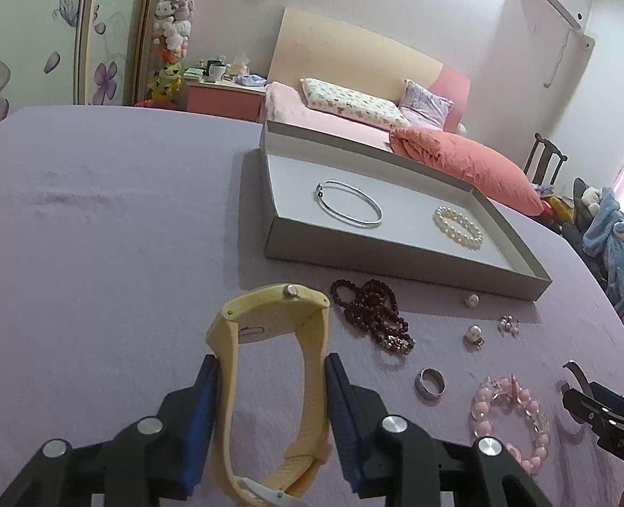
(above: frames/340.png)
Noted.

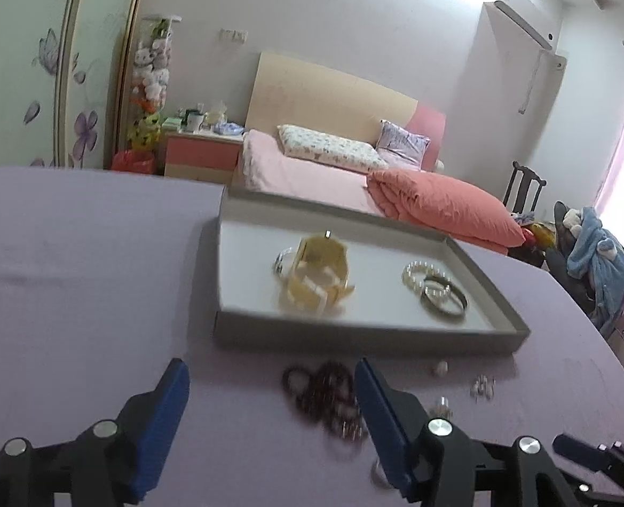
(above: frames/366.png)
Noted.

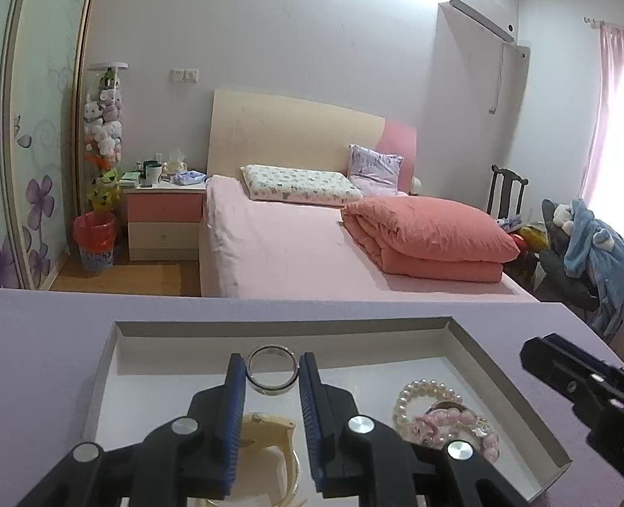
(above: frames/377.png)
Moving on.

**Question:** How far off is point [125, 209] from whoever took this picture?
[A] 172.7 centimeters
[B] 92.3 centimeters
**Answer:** A

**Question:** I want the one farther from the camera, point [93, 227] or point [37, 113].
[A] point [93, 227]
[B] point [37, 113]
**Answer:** A

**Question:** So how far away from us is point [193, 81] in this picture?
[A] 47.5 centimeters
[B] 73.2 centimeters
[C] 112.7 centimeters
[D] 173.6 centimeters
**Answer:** D

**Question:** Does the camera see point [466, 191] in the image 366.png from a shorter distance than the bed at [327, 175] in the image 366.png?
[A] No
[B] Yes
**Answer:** B

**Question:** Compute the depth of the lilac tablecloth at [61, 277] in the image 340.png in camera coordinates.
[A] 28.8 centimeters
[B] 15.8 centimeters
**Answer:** B

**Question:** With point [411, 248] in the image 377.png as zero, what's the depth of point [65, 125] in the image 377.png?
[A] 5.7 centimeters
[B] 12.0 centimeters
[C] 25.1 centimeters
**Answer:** C

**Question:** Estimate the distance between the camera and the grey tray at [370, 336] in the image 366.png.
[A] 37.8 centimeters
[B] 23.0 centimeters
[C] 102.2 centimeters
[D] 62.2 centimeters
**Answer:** B

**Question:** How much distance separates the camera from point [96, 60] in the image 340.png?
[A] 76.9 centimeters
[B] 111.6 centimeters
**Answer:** B

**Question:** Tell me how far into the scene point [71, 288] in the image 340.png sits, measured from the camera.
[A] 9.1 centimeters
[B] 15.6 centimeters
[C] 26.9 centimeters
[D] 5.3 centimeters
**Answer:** B

